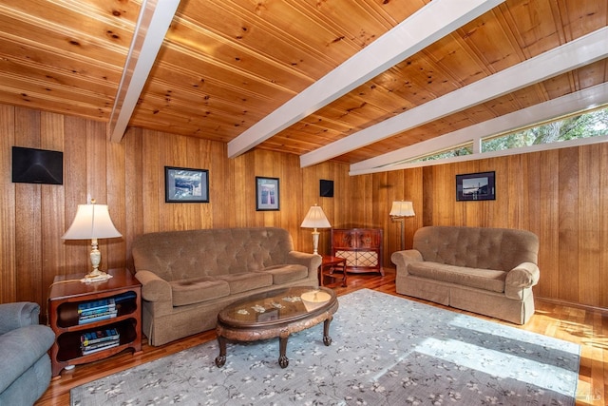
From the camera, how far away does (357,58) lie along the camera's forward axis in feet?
7.22

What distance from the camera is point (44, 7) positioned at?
154 cm

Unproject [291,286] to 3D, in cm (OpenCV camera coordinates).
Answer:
(-16, 102, 335)

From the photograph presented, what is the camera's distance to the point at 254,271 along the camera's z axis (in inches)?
143

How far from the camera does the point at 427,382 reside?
199 centimetres

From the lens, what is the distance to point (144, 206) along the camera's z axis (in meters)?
3.35

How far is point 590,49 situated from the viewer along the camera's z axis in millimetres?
2172

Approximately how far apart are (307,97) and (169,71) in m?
1.20

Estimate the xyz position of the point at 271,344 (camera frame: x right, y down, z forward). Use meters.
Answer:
(-0.30, 1.30, 2.53)

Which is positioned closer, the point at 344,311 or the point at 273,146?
the point at 344,311

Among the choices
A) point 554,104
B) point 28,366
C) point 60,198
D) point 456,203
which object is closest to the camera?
point 28,366

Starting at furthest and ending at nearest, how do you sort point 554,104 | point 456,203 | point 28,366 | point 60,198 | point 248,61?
point 456,203, point 554,104, point 60,198, point 248,61, point 28,366

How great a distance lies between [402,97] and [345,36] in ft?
4.10

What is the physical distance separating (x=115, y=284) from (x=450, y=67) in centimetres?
352

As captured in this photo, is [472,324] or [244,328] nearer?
[244,328]

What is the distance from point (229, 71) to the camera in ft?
7.51

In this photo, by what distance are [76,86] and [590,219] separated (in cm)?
569

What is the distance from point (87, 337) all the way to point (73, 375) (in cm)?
29

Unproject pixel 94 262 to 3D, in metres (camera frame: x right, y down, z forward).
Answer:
(-1.92, 0.55, 2.52)

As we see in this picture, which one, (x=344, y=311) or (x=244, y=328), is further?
(x=344, y=311)

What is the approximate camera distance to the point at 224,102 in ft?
9.23

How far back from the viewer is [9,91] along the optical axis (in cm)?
233

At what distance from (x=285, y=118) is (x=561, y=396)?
3.13 metres
